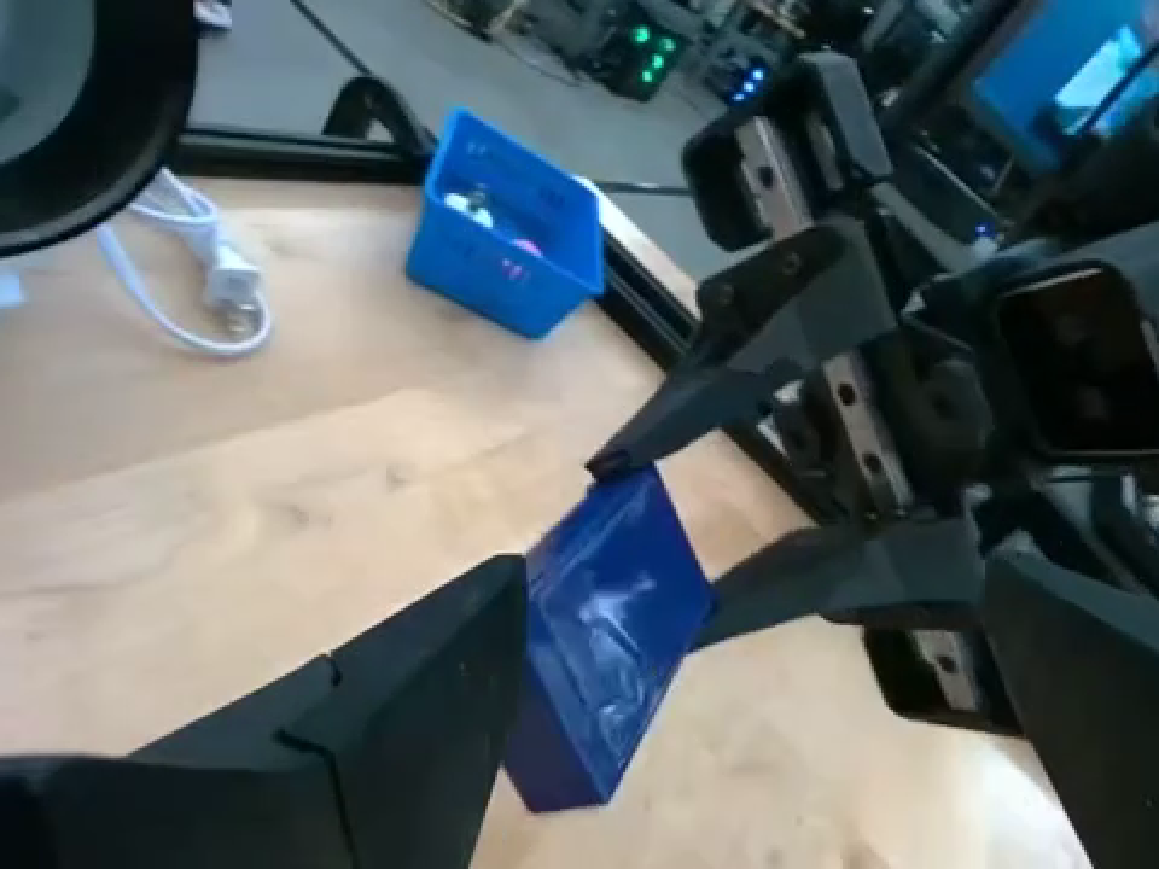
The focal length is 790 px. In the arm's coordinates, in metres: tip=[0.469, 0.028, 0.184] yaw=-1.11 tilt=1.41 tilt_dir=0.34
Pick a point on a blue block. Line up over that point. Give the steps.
Blue block: at (619, 595)
Going straight down, the gripper lands at: (628, 696)
Offset right in the image ≈ -0.006 m
Offset up in the image ≈ 0.015 m
Image right, in the arm's axes = (cos(yaw), sin(yaw)) = (cos(-1.11), sin(-1.11)) = (0.445, -0.896)
Image up, in the arm's axes = (-sin(yaw), cos(yaw)) = (0.896, 0.445)
Move = offset right * image right + offset up * image up = -0.006 * (0.445, -0.896) + 0.015 * (0.896, 0.445) = (0.011, 0.012) m
Goal = tip + move = (0.469, 0.028) + (0.011, 0.012) = (0.480, 0.040) m
Distance to move = sqrt(0.011^2 + 0.012^2) = 0.016 m
Already lined up (within 0.02 m)? 0.016 < 0.02, so yes
